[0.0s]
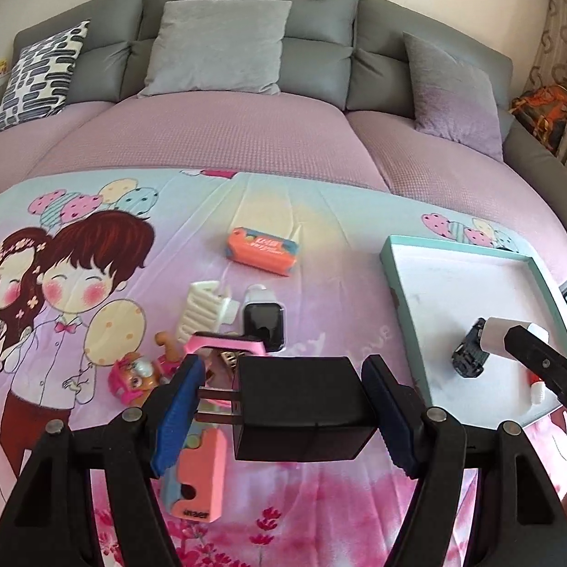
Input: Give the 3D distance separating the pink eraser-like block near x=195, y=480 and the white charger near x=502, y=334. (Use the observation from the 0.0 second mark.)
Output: Approximately 22.1 cm
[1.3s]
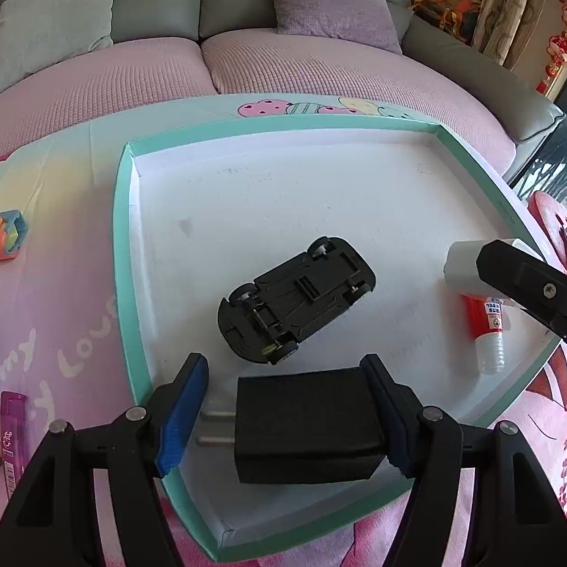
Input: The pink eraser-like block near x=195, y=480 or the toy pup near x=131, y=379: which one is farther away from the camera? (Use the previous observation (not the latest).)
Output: The toy pup
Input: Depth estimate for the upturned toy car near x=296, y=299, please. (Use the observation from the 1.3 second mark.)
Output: Approximately 11.8 cm
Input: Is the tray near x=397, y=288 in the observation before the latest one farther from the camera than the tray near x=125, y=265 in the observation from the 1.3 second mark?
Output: Yes
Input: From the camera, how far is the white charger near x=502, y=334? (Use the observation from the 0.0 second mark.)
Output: Approximately 14.1 cm
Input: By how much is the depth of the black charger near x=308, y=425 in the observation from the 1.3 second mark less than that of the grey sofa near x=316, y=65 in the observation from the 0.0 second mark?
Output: 59.7 cm
